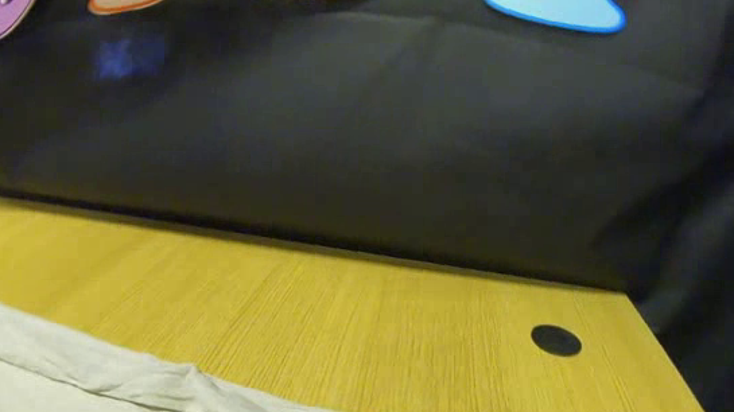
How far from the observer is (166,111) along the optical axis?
0.517 meters

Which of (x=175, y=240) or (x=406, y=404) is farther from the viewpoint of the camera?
(x=175, y=240)

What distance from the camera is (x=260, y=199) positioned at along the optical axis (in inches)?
22.06

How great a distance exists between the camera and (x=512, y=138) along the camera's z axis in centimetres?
49.1

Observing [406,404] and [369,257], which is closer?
[406,404]

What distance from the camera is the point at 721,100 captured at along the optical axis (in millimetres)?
429

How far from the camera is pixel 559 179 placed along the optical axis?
0.500 metres

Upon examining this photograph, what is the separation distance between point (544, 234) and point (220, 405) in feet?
1.473

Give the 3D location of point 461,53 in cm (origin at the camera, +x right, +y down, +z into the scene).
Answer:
(9.9, -20.7, 47.2)

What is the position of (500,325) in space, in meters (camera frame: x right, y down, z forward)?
(0.145, 0.148, 0.440)

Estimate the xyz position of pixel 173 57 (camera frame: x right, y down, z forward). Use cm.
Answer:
(-26.3, -22.8, 50.0)

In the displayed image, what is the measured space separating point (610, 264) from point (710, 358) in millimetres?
310

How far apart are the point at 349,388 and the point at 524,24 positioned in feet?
1.555

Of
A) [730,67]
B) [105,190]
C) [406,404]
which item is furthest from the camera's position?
[105,190]

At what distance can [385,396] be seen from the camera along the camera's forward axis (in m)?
0.307

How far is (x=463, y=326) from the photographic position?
0.430 m

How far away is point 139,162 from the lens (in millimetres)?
545

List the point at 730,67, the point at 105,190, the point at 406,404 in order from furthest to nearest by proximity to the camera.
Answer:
the point at 105,190 → the point at 730,67 → the point at 406,404

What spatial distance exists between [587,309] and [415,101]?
1.219ft

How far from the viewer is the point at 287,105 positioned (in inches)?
20.24

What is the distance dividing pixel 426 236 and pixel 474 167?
120 mm

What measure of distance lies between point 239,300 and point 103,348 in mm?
160
